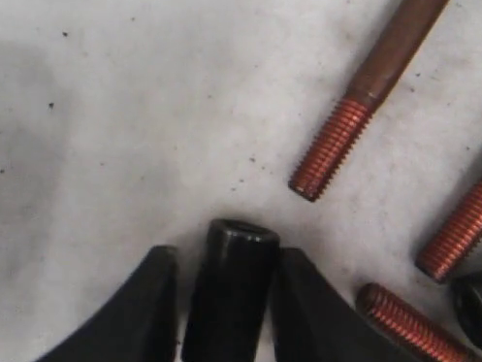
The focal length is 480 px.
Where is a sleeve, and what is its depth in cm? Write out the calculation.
Pixel: (229, 297)
Edges: (193, 292), (265, 309)
Size in pixels = sqrt((265 - 193)^2 + (309 - 292)^2) = 74 px
Physical size: about 1.8 cm
Depth = focal length * physical size / size in pixels = 480 * 1.8 / 74 = 11.7 cm
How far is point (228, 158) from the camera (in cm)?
12.6
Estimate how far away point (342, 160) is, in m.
0.12
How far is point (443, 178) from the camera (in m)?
0.13
